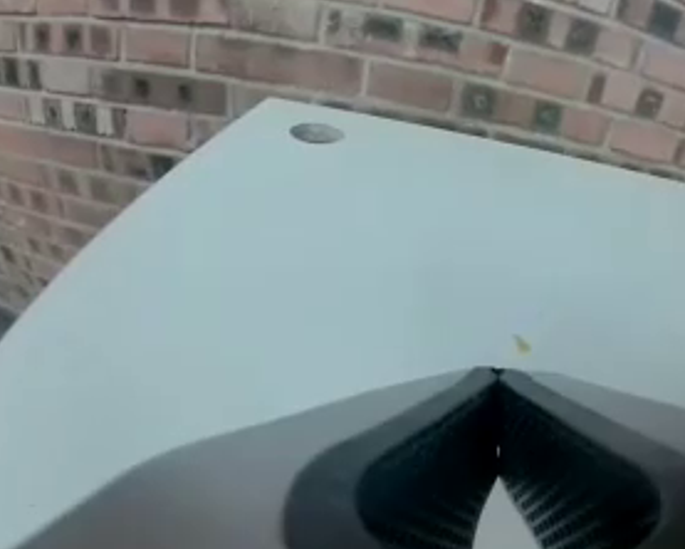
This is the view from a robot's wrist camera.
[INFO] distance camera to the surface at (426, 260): 25 cm
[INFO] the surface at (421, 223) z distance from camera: 29 cm
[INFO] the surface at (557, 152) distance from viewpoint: 45 cm
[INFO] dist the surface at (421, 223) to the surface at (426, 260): 4 cm
